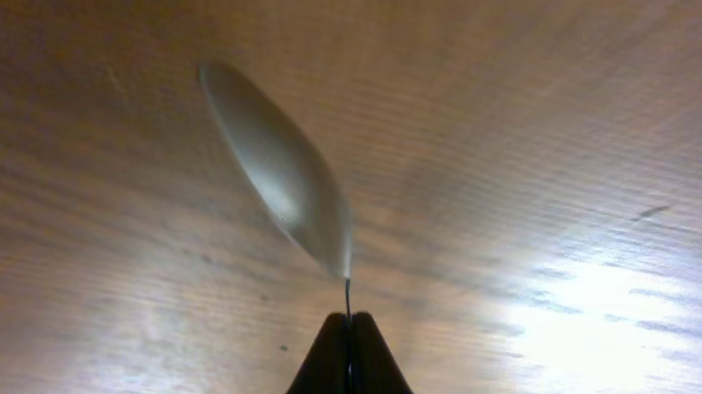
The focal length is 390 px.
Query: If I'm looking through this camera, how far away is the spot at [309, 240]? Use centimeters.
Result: approximately 11 centimetres
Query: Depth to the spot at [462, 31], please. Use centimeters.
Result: approximately 9 centimetres
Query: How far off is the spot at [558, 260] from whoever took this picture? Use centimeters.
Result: approximately 11 centimetres
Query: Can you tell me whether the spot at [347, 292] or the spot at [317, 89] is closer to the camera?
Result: the spot at [317, 89]
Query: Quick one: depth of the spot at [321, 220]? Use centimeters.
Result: approximately 11 centimetres
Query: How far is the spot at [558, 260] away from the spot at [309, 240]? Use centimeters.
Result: approximately 7 centimetres
